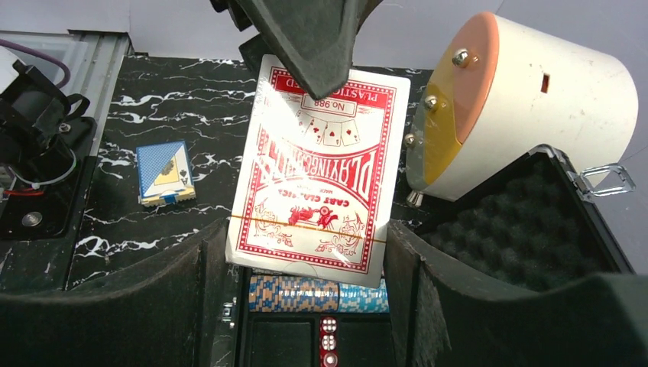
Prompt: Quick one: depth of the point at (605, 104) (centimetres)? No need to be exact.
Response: 34 cm

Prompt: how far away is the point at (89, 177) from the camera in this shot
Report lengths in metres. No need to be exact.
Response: 0.44 m

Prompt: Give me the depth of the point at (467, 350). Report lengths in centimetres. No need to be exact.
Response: 6 cm

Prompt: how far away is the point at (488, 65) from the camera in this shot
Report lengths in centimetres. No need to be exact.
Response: 34 cm

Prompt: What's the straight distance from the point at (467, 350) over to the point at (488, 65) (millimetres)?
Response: 352 mm

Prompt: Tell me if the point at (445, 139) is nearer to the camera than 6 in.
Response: no

